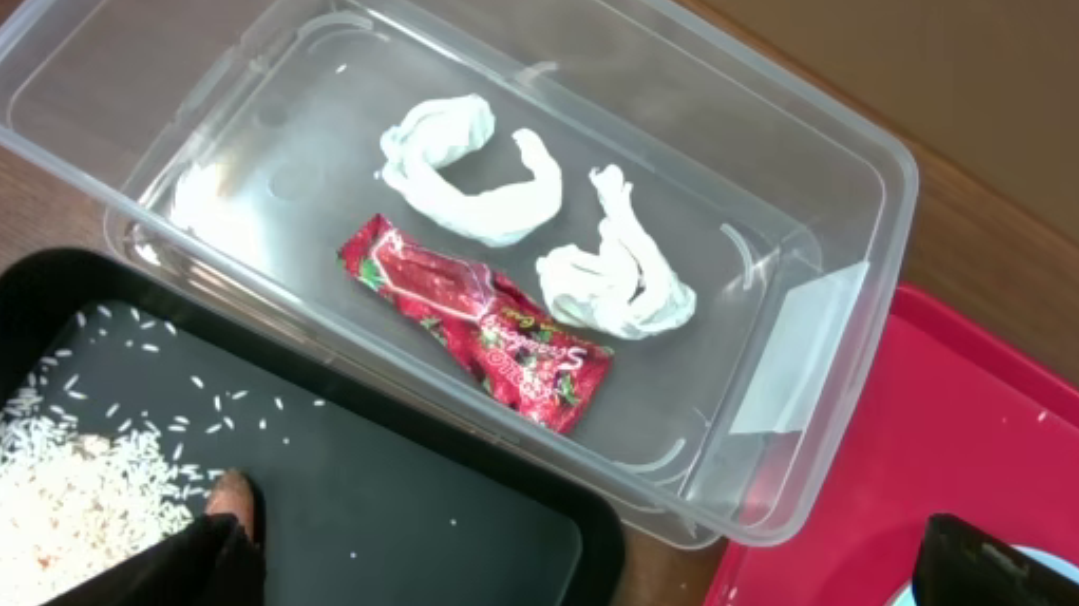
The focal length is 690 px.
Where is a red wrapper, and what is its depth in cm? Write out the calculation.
Pixel: (537, 368)
Edge pixels: (355, 236), (589, 400)
Apparent size = √((589 - 355)² + (400 - 236)²) = 286 px
Actual size ≈ 13.4 cm
Depth = focal length · actual size / apparent size = 690 · 13.4 / 286 = 32.3 cm
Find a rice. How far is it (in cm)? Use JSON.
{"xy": [53, 503], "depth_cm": 27.6}
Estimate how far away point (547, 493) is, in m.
0.312
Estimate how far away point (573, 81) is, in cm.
36.2
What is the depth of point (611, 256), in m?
0.339
